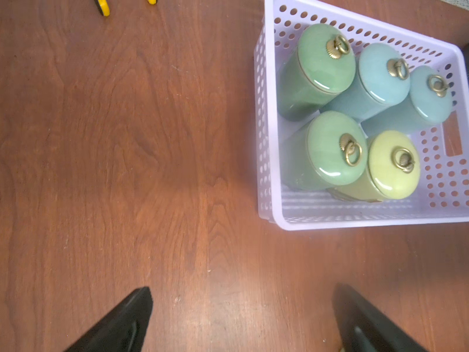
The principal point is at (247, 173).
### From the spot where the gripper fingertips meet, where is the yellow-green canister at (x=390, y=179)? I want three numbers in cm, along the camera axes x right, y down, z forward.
16.8, -5.1, 13.2

